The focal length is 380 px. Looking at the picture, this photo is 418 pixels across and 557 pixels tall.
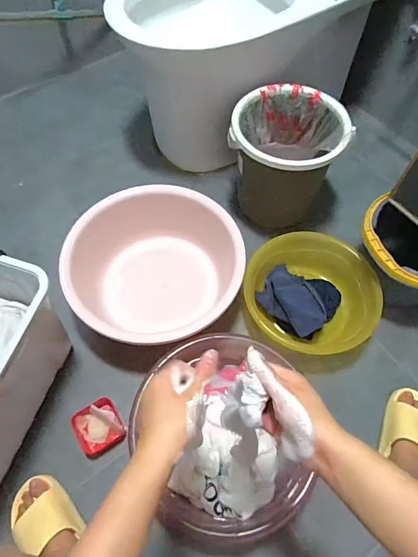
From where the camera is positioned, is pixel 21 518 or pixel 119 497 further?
pixel 21 518

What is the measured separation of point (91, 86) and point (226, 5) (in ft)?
1.955

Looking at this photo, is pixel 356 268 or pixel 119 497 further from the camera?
pixel 356 268

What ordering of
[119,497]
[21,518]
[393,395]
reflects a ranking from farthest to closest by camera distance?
[393,395] → [21,518] → [119,497]

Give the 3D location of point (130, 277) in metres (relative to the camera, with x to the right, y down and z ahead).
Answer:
(-0.203, -0.003, 0.970)

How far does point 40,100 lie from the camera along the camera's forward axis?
126.0 cm

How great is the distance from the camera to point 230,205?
1030 millimetres

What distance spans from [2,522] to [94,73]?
1322 mm

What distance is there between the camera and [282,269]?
0.924 meters

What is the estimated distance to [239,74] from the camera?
2.928 ft

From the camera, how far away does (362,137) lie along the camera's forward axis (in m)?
1.172

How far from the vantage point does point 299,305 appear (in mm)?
825

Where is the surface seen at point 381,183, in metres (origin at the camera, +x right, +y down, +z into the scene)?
(0.507, -0.279, 1.108)

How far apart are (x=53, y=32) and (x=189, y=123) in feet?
2.233

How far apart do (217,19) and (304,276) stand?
626 mm

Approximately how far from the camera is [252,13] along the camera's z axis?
2.849ft

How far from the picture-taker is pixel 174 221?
855 millimetres

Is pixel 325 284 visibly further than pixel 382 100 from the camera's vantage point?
No

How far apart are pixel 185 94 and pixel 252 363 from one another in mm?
749

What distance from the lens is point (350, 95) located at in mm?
1157

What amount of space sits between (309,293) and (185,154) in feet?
1.665

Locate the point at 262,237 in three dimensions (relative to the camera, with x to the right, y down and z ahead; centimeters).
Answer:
(14.1, -10.7, 99.1)

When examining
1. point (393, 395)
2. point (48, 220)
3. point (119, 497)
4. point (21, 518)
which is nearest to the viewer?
point (119, 497)
